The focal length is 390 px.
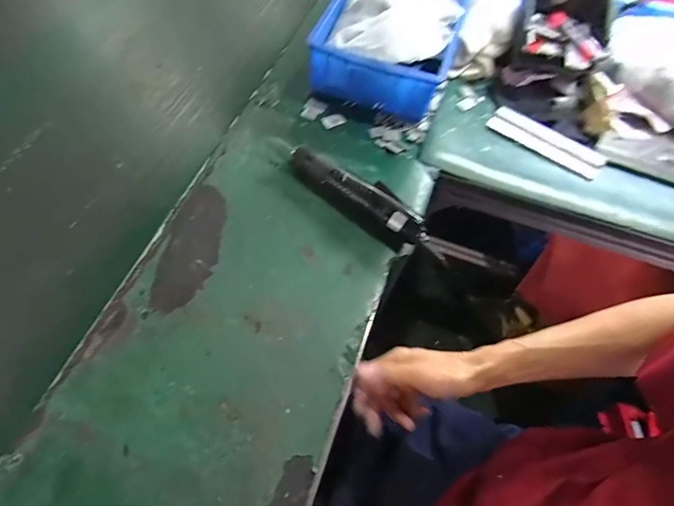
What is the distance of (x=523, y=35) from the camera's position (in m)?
0.616

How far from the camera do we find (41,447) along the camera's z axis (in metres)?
0.345

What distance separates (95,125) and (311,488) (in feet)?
3.884

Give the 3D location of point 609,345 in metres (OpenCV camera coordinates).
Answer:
(0.262, 0.089, 0.397)

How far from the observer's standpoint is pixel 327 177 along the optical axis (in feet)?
1.654

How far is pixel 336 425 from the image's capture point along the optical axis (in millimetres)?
391

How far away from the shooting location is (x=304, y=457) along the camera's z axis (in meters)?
0.371

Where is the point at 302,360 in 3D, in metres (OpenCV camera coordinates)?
(-0.039, 0.116, 0.417)

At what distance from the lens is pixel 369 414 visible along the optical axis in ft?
1.433

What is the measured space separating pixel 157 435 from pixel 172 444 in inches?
0.66

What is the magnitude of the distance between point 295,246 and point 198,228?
12.5 cm

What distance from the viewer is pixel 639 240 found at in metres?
0.540

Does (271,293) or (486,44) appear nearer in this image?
(271,293)

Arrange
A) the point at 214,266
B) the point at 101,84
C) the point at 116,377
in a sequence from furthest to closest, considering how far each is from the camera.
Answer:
the point at 101,84 → the point at 214,266 → the point at 116,377

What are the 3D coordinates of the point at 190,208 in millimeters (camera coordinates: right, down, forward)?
(-192, -59, 492)

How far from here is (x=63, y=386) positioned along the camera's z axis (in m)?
0.377

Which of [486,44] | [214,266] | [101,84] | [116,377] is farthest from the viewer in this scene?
[101,84]

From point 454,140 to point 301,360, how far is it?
0.401m

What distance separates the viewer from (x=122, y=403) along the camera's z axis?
1.222ft

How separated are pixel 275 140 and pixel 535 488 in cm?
49.6

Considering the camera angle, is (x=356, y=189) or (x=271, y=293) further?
(x=356, y=189)

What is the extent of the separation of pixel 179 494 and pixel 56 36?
1123mm

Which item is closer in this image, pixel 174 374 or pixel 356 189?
pixel 174 374
